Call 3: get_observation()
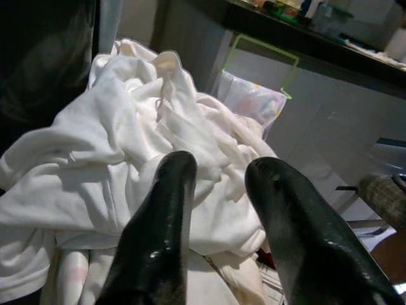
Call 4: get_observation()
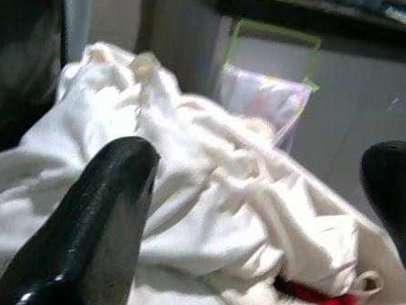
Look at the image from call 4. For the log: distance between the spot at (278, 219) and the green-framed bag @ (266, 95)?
314 mm.
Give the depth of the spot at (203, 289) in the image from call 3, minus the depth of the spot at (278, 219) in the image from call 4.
-144 mm.
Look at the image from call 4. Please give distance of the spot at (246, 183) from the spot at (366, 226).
173 mm.
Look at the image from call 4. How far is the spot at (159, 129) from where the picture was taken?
327 mm.
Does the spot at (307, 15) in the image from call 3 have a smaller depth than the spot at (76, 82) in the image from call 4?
No.
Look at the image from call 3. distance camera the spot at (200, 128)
248 mm.
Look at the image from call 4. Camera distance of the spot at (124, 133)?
326 mm.
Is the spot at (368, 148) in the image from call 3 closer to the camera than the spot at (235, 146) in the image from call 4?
No.
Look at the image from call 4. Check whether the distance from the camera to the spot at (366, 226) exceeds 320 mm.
Yes.
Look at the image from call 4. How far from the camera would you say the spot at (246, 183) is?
356 mm.
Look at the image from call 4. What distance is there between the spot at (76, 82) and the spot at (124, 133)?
100 mm.
